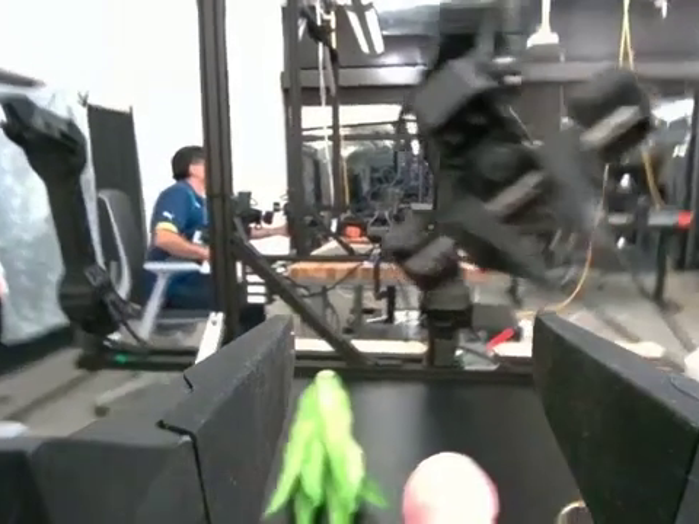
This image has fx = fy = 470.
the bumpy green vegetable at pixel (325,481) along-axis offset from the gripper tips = 26.2 cm
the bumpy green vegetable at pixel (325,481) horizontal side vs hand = Left
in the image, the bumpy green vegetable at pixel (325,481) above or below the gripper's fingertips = Below
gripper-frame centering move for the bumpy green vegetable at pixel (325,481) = 6.3 cm to the left; 31.4 cm down
